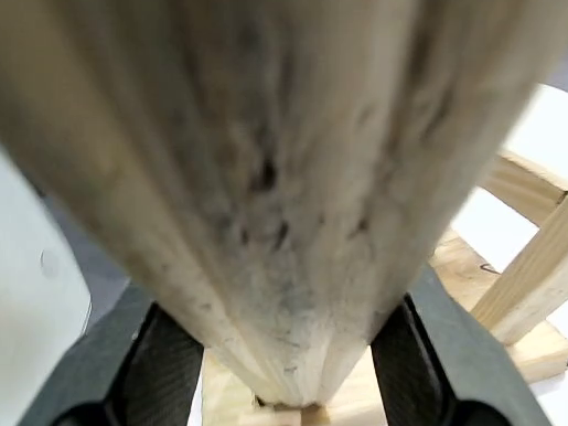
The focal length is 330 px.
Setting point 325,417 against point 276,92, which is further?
point 325,417

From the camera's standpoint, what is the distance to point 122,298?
0.07 metres

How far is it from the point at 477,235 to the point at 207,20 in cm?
36.5

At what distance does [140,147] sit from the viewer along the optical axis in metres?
0.04

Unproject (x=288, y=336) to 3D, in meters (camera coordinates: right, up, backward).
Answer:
(0.001, -0.027, -0.071)

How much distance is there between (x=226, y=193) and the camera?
0.04 m

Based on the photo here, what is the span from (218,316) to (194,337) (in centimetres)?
1.4

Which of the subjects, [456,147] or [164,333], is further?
[164,333]

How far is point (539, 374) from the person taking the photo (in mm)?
221

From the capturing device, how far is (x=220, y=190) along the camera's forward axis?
0.04 meters

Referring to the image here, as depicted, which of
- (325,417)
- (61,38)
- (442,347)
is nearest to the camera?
(61,38)

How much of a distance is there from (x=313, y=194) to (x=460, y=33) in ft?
0.08

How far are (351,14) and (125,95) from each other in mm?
24

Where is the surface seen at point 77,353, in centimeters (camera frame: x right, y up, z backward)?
(-3.8, -2.6, -5.9)

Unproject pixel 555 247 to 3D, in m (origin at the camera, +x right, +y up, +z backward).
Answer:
(0.120, -0.016, -0.152)

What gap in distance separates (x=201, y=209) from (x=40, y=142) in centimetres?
2.0

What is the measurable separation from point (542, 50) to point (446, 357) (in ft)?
0.15

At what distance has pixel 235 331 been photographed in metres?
0.07

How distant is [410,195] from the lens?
1.88 inches

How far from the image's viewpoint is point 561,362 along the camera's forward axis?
0.22 m

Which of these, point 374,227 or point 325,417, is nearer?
point 374,227

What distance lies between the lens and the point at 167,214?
47 mm

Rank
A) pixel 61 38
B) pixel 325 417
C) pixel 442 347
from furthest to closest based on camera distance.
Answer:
pixel 325 417
pixel 442 347
pixel 61 38
